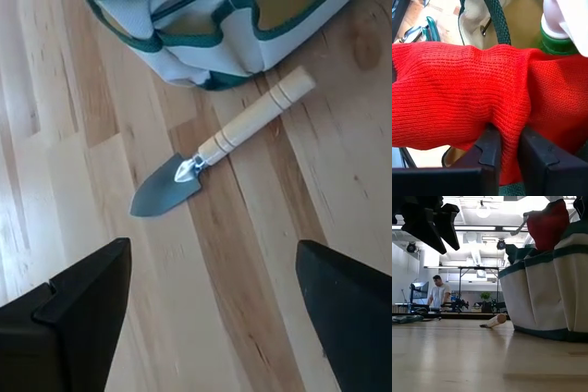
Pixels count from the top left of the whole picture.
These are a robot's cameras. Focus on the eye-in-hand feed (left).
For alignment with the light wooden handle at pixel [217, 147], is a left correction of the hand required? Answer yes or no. no
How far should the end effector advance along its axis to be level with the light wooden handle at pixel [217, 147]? 15.8 centimetres
